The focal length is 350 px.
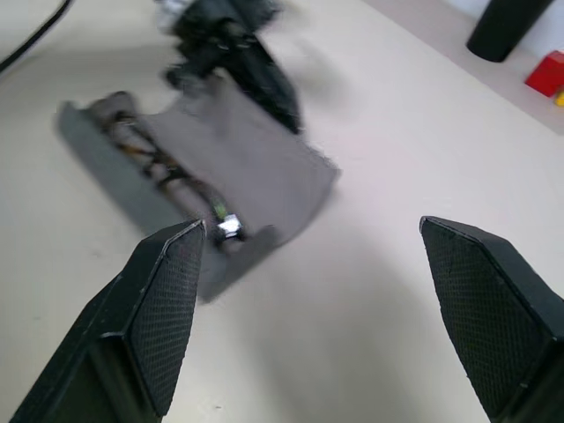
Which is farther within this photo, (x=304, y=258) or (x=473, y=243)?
(x=304, y=258)

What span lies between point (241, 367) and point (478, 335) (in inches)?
5.41

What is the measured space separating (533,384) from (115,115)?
0.827 ft

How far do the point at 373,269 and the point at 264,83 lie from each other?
0.146 metres

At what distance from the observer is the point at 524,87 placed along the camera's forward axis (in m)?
0.412

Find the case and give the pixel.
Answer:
(231, 145)

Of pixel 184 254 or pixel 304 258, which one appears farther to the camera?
pixel 304 258

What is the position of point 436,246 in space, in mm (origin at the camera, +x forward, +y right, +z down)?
(93, 43, 9)

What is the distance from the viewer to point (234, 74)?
0.248m

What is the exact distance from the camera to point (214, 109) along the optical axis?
25.7 cm

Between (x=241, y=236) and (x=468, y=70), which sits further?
(x=468, y=70)

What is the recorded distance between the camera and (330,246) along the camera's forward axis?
232 millimetres

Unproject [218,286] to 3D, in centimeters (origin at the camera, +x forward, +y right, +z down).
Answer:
(19.8, -3.4, 4.3)

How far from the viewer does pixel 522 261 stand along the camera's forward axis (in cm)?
6.9

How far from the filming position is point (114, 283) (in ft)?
0.215

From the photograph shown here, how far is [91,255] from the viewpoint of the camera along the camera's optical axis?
20.8cm

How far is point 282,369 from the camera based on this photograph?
7.30 inches

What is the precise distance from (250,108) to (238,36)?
0.048m
